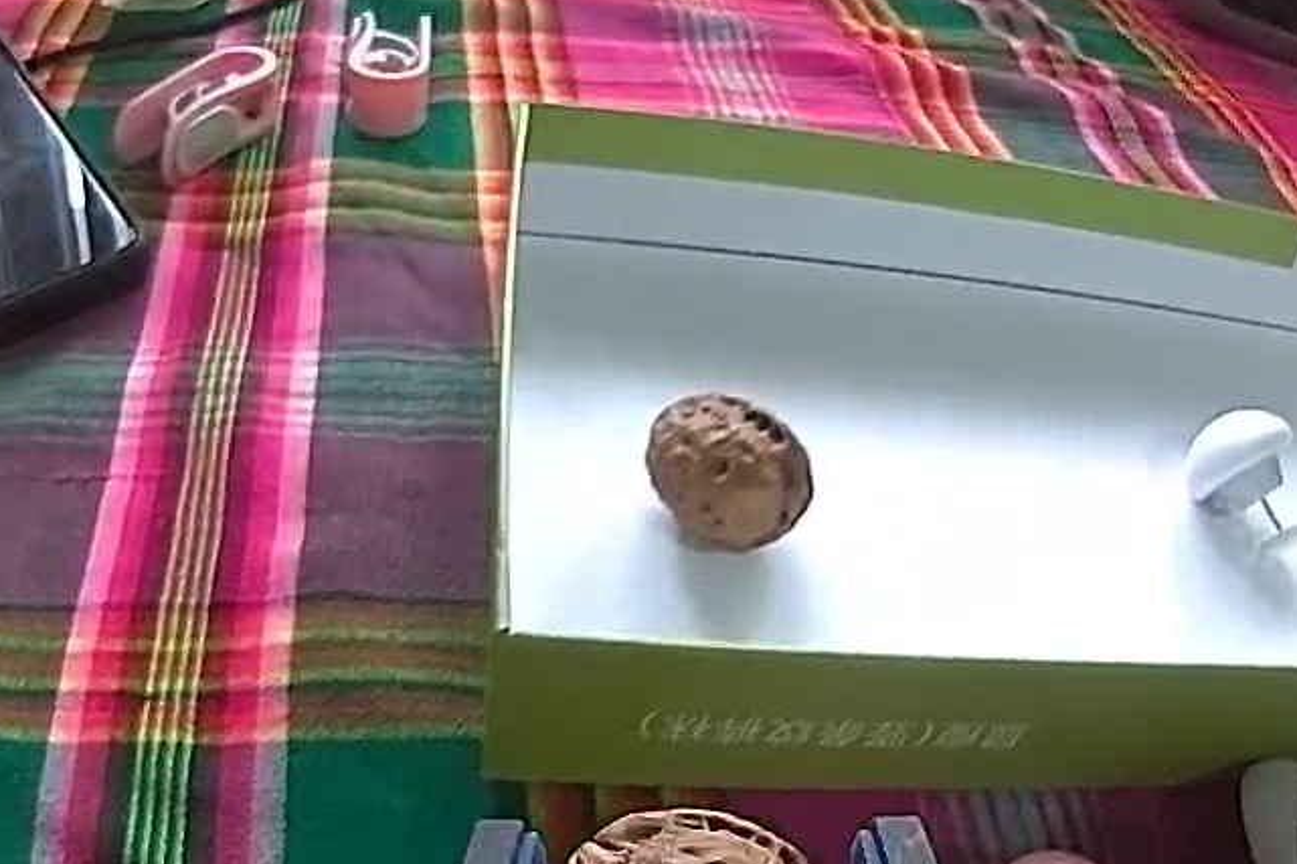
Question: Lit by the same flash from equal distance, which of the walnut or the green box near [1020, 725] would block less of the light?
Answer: the walnut

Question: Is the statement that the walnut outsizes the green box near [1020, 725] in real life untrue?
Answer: yes

